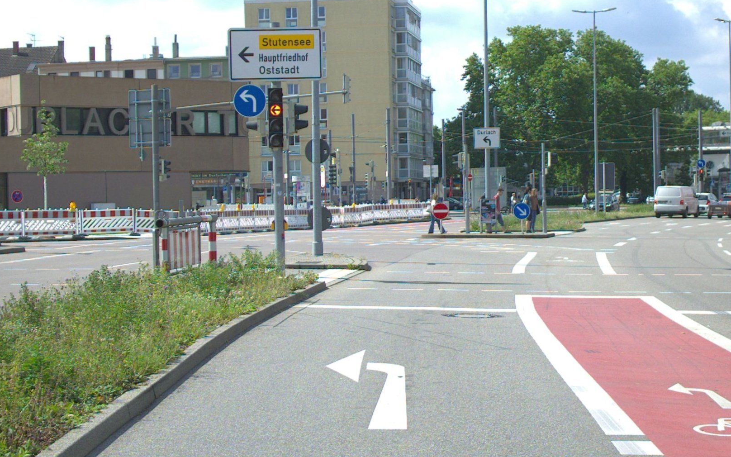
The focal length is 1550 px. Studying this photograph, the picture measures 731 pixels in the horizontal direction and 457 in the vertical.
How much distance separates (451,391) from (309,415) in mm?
1726

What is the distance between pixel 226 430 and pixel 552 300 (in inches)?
523

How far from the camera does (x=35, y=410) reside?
9.52m

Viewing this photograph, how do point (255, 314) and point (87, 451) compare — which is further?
point (255, 314)

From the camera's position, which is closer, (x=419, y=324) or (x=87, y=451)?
(x=87, y=451)

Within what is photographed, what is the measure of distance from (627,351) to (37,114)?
6222 cm

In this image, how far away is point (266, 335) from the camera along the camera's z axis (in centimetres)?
1621

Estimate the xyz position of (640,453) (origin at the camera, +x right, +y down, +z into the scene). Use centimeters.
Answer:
(163, 132, 919)

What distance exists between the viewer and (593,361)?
46.9 feet

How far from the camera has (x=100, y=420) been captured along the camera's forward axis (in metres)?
9.49

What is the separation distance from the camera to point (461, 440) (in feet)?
31.7

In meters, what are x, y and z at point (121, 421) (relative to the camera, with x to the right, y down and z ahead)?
(-1.50, 1.18, 9.54)

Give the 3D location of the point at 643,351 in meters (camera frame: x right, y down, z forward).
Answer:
(2.74, 1.21, 15.30)

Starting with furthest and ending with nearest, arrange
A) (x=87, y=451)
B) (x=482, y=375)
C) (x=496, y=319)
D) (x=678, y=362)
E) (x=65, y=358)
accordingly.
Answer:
(x=496, y=319), (x=678, y=362), (x=482, y=375), (x=65, y=358), (x=87, y=451)

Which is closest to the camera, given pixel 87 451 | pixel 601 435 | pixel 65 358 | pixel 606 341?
pixel 87 451

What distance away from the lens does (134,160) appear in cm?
7737

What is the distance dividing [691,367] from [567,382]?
5.50 feet

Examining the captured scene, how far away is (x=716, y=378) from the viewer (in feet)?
42.7

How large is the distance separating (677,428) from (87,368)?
4050mm

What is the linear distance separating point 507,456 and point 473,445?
1.44 feet

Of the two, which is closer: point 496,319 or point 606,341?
point 606,341

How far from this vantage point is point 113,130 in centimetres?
7689

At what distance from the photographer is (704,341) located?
1620 cm
